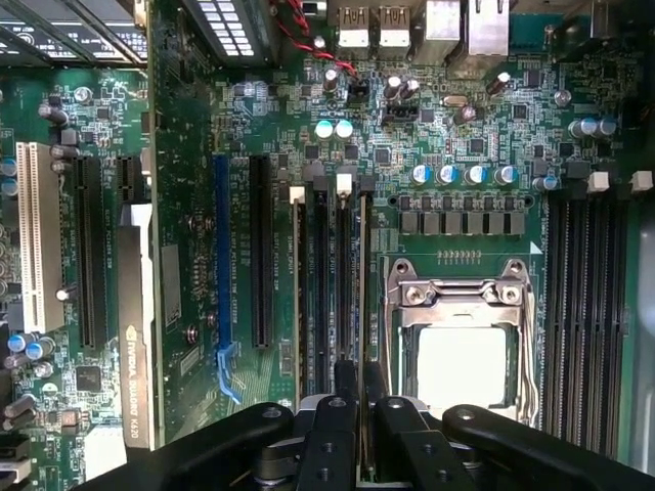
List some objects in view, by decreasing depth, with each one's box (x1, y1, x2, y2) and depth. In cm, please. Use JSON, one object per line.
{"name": "black expansion slot", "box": [542, 194, 628, 457], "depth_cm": 19.9}
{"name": "green computer motherboard", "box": [0, 2, 642, 490], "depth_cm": 19.4}
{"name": "black RAM slot", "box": [336, 197, 353, 359], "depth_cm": 19.2}
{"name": "black RAM slot", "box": [250, 155, 273, 349], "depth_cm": 19.0}
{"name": "blue expansion slot", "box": [213, 155, 242, 404], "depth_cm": 19.0}
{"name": "black RAM slot", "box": [296, 204, 311, 398], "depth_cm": 18.9}
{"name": "blue silver capacitor", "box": [25, 337, 55, 360], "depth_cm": 18.8}
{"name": "black RAM slot", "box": [313, 190, 331, 394], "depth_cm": 18.8}
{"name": "blue silver capacitor", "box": [464, 166, 487, 185], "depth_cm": 18.6}
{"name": "black RAM slot", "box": [74, 158, 107, 348], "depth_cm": 18.6}
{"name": "blue silver capacitor", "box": [532, 176, 559, 192], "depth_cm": 18.6}
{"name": "blue silver capacitor", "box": [435, 165, 458, 185], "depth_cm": 18.6}
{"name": "blue silver capacitor", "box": [494, 166, 518, 185], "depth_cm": 18.6}
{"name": "blue silver capacitor", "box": [7, 332, 37, 353], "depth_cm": 18.6}
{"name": "blue silver capacitor", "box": [568, 118, 598, 139], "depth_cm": 18.6}
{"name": "blue silver capacitor", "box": [593, 117, 617, 139], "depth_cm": 18.6}
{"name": "blue silver capacitor", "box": [410, 165, 432, 186], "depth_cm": 18.5}
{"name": "black RAM slot", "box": [116, 155, 145, 204], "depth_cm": 18.5}
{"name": "white expansion slot", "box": [16, 142, 64, 332], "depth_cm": 17.8}
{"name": "red wire", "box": [271, 0, 357, 77], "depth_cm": 16.5}

